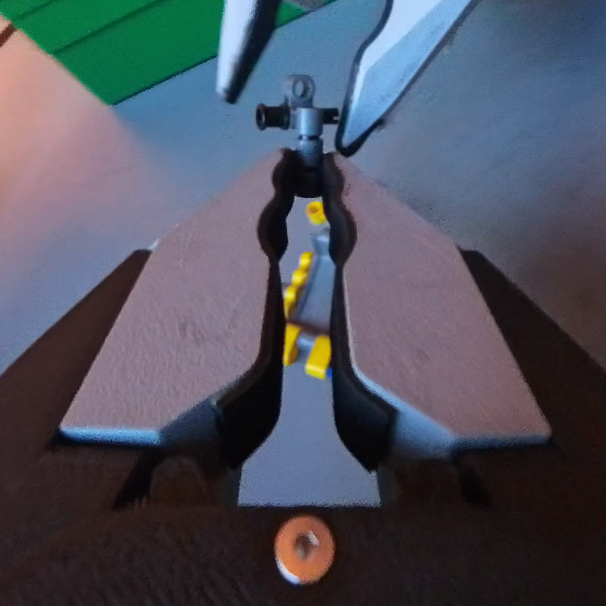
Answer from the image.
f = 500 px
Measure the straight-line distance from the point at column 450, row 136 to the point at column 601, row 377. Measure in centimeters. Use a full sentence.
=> The point at column 601, row 377 lies at a distance from the point at column 450, row 136 of about 17 centimetres.
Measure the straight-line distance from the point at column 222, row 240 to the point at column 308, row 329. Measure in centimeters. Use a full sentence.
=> The point at column 308, row 329 lies at a distance from the point at column 222, row 240 of about 11 centimetres.
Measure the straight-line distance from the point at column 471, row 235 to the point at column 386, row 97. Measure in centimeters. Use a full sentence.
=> The point at column 386, row 97 lies at a distance from the point at column 471, row 235 of about 8 centimetres.
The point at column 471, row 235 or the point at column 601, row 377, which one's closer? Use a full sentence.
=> Depth-wise, of the point at column 601, row 377 and the point at column 471, row 235, the nearer is the point at column 601, row 377.
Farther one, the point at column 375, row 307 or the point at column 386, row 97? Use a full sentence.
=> Between the point at column 375, row 307 and the point at column 386, row 97, the object deeper in the scene is the point at column 386, row 97.
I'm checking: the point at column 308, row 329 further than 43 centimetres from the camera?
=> No.
